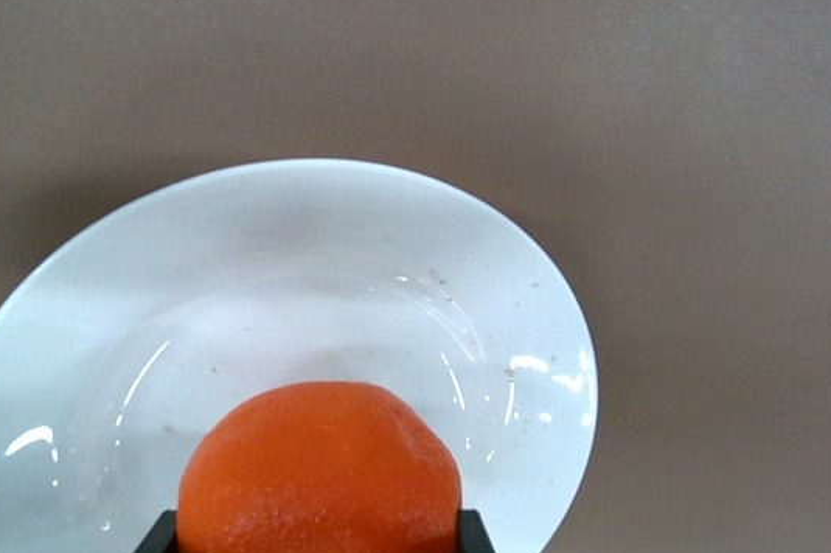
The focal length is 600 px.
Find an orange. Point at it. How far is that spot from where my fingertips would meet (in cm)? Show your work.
Where the fingertips would meet: pixel (319, 535), depth ≈ 16.4 cm
Orange: pixel (316, 511), depth ≈ 12.6 cm
Forward = object depth - fingertip depth = 12.6 - 16.4 = -3.8 cm
Right of the fingertips ≈ 0.2 cm
Down from the fingertips ≈ -1.9 cm
Straight-line distance = sqrt(forward^2 + right^2 + down^2) = sqrt((-3.8)^2 + 0.2^2 + (-1.9)^2) = 4.3 cm
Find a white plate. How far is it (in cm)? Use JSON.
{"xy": [239, 281], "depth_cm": 19.9}
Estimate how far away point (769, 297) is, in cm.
27.8
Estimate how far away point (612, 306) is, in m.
0.255
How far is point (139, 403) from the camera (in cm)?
21.2
